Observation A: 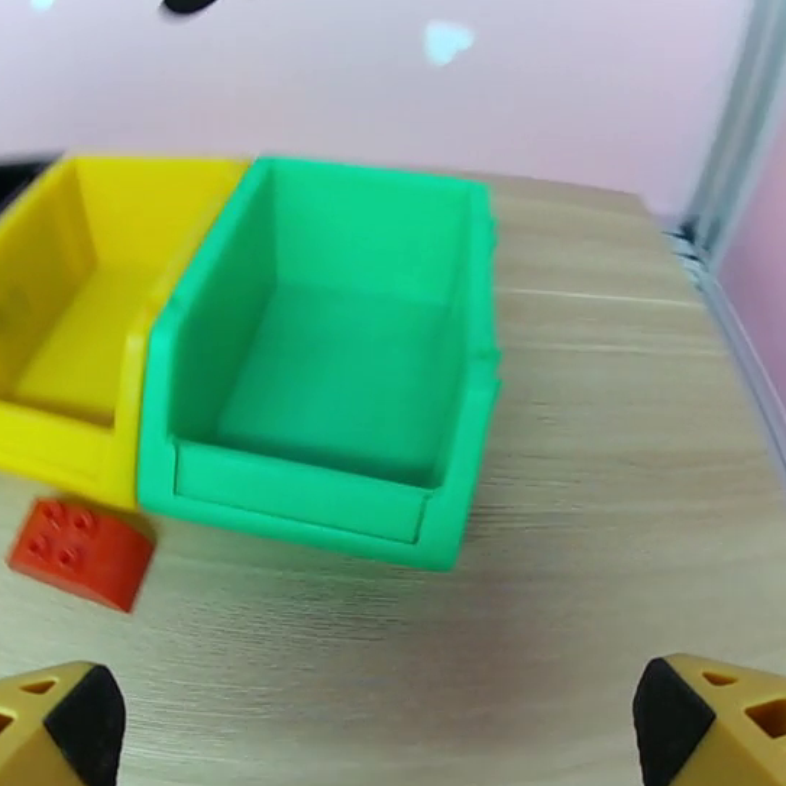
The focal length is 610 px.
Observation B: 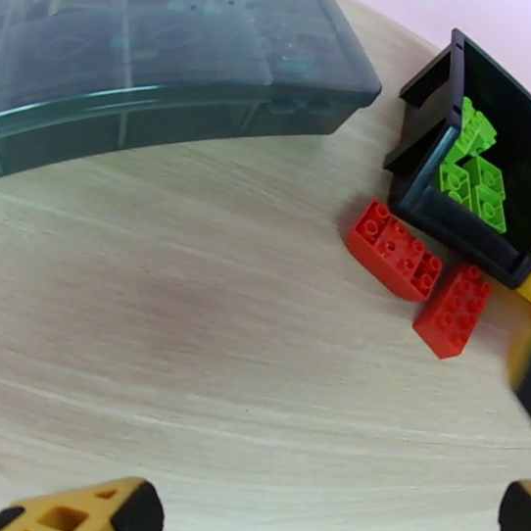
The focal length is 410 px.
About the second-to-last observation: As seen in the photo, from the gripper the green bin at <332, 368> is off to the left.
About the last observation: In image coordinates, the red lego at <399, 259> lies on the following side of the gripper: right.
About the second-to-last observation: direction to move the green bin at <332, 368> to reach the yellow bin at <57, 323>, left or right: left
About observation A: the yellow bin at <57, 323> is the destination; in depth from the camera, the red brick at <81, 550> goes farther
